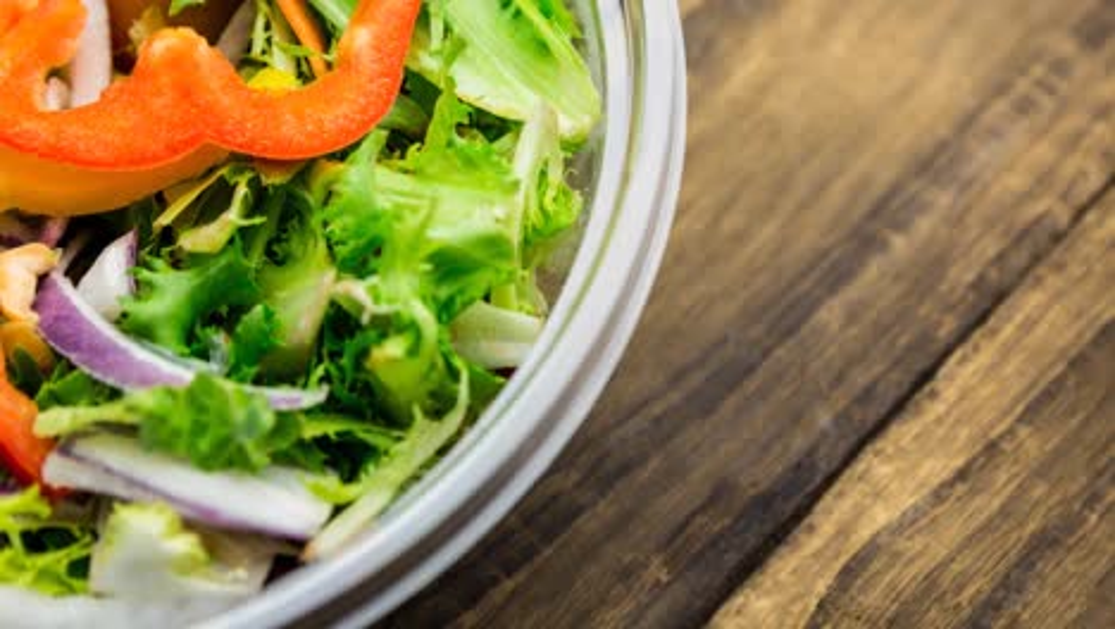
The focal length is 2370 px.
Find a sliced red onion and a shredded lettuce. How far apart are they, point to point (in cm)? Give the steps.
Sliced red onion: pixel (125, 351), depth ≈ 41.7 cm
Shredded lettuce: pixel (189, 422), depth ≈ 39.9 cm
Gap across the image ≈ 1.8 cm
Depth gap = 41.7 - 39.9 = 1.8 cm
Total distance = √(gap across the image² + depth gap²) = √(1.8² + 1.8²) = 2.5 cm
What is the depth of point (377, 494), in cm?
41.0
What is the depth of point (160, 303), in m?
0.423
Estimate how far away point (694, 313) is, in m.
0.512
